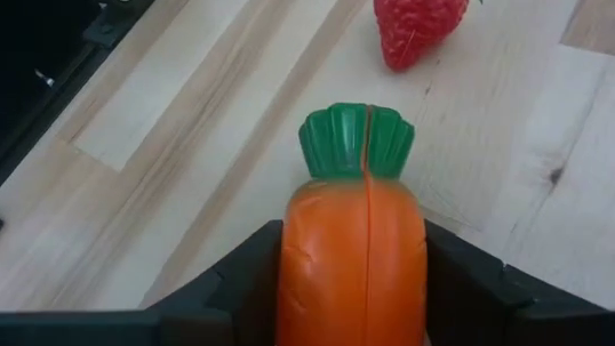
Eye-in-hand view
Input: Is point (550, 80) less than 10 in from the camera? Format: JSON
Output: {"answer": true}
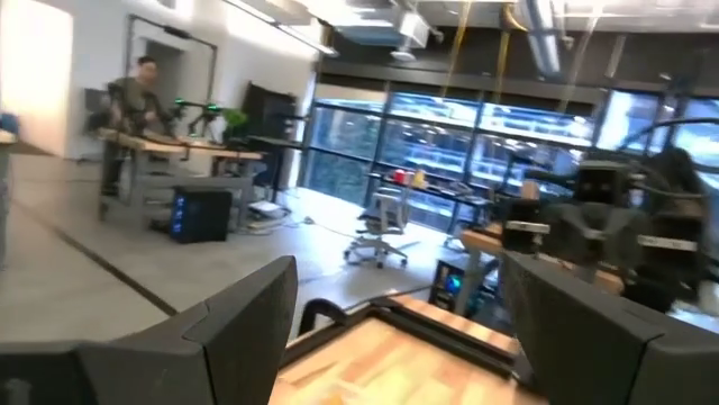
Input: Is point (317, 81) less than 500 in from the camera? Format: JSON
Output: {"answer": true}
